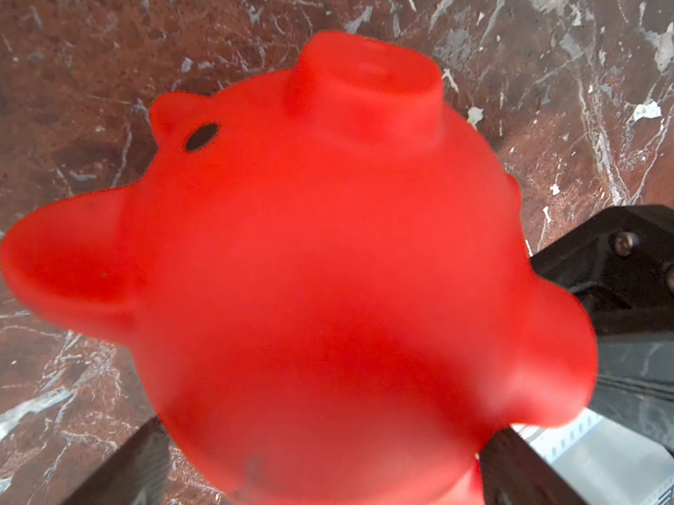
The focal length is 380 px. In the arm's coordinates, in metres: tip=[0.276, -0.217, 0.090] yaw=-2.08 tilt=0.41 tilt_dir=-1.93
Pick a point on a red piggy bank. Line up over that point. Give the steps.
Red piggy bank: pixel (326, 302)
Where the gripper would land: (248, 277)
Offset right in the picture ≈ -0.004 m
Offset up in the picture ≈ 0.046 m (measured in the arm's xy plane; from this camera angle, the point appears below the landing spot)
Picture right, in the arm's axes = (cos(yaw), sin(yaw)) = (cos(-2.08), sin(-2.08)) = (-0.487, -0.873)
Picture up, in the arm's axes = (-sin(yaw), cos(yaw)) = (0.873, -0.487)
Move = offset right · picture right + offset up · picture up = -0.004 · (-0.487, -0.873) + 0.046 · (0.873, -0.487) = (0.042, -0.019) m
Target = tip + move = (0.276, -0.217) + (0.042, -0.019) = (0.318, -0.236) m
Distance to move = √(0.042² + (-0.019)²) = 0.046 m
Lined up to begin with (within 0.02 m)? 0.046 ≥ 0.02, so no
